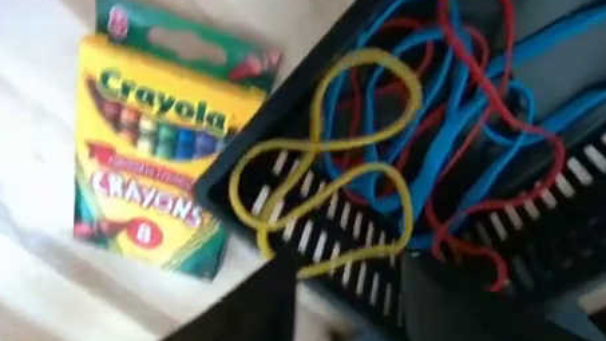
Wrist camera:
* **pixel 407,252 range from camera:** 0.18 meters
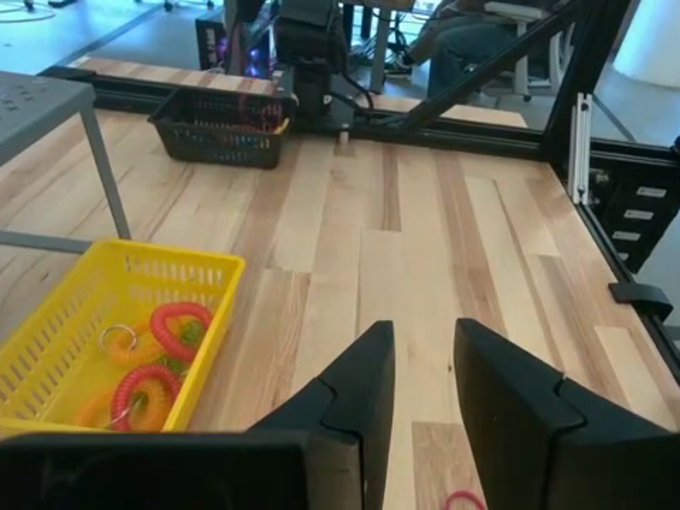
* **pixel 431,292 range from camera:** 0.43 meters
